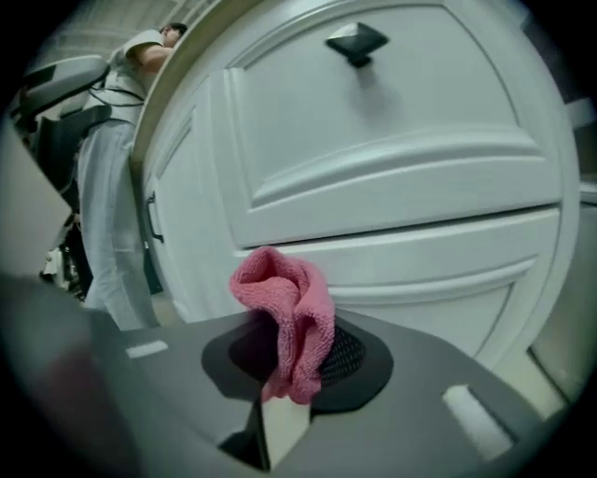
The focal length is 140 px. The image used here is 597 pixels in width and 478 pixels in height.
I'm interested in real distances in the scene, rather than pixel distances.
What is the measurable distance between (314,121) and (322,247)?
8.3 centimetres

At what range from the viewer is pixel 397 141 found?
60mm

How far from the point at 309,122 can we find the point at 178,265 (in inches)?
13.70

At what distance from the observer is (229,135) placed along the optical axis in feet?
0.338

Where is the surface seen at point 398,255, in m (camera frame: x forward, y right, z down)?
(0.071, 0.057, 0.011)

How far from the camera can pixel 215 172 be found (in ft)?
0.398

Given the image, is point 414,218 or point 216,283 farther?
point 216,283

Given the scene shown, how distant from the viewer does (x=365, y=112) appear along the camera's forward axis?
0.207 ft

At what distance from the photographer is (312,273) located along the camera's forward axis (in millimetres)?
98

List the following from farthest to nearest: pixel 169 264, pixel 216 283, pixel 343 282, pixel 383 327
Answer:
1. pixel 169 264
2. pixel 216 283
3. pixel 343 282
4. pixel 383 327

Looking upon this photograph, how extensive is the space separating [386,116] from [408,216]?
0.195ft

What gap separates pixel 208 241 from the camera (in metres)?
0.158

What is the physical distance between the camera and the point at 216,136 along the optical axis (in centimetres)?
10.9

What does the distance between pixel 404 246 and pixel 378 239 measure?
1.6 cm

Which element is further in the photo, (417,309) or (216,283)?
(216,283)

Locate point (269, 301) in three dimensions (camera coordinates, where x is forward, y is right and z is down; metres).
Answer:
(0.077, -0.018, 0.038)

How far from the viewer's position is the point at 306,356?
0.232 feet

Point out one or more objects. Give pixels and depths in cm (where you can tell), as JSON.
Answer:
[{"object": "bottom drawer", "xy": [438, 261]}, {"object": "pink cloth", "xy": [289, 313], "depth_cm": 7.6}]
